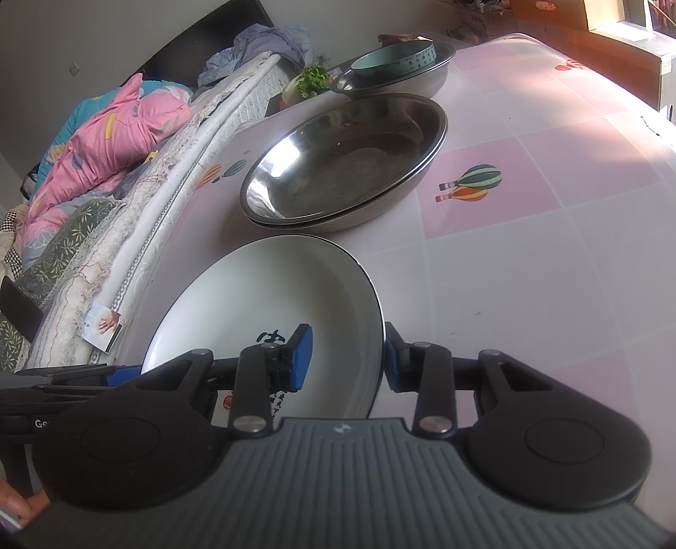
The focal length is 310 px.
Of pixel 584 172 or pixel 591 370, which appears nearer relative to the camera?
pixel 591 370

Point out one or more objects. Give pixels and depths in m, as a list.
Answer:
- pink quilt (110, 139): 0.643 m
- bed (126, 169): 0.745 m
- steel basin (405, 78): 0.291 m

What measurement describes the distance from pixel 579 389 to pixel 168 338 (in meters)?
0.24

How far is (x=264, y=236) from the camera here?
0.29 m

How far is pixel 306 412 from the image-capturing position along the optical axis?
0.14 meters

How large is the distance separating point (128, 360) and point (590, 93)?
56.5cm

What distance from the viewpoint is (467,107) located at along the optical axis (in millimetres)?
290

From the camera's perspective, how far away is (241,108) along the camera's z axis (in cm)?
89.8

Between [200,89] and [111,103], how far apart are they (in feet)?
1.97

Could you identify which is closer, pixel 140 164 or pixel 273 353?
pixel 273 353

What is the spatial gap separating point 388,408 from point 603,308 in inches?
4.88

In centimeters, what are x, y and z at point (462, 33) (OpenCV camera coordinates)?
(64.1, -120.3, 127.7)

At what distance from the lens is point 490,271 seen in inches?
6.64

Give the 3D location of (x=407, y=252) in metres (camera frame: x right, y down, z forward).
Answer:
(0.043, -0.004, 0.204)

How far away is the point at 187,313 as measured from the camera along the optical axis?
0.20 m

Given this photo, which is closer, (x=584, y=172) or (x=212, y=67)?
(x=584, y=172)

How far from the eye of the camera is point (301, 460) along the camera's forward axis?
47mm

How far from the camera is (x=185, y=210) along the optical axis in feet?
1.41
